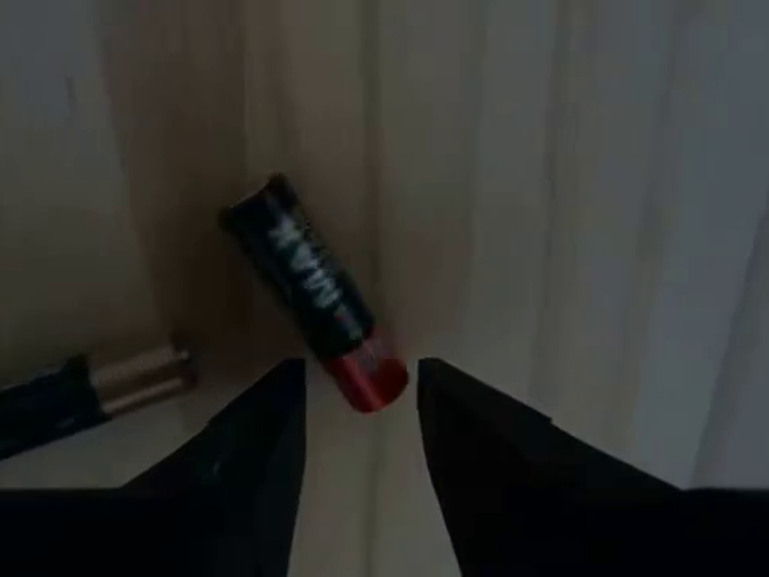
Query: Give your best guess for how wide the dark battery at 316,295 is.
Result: 1.3 cm or so.
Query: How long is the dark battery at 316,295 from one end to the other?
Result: Somewhere around 4.8 cm.
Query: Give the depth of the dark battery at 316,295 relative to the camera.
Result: The camera is 9.5 cm from the dark battery at 316,295.
